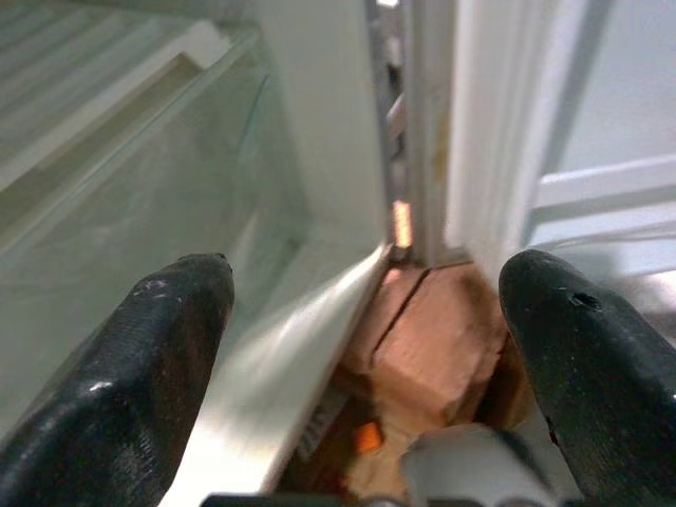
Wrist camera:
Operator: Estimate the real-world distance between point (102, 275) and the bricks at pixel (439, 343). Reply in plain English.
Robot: roughly 30.3 cm
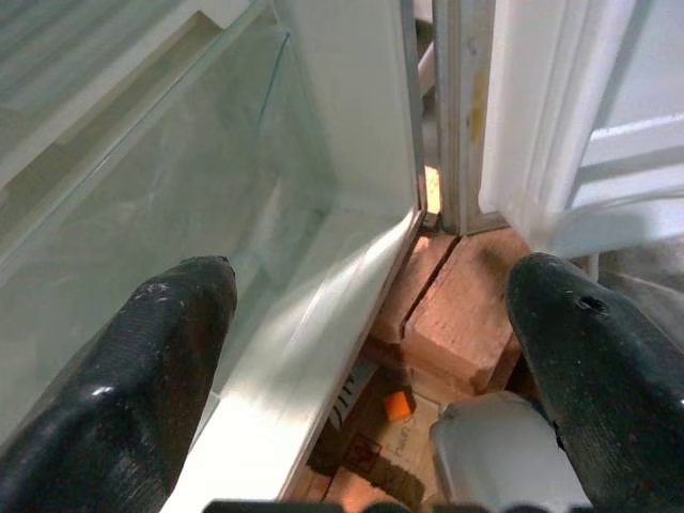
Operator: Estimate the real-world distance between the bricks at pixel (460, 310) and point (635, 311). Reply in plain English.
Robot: roughly 35.7 cm
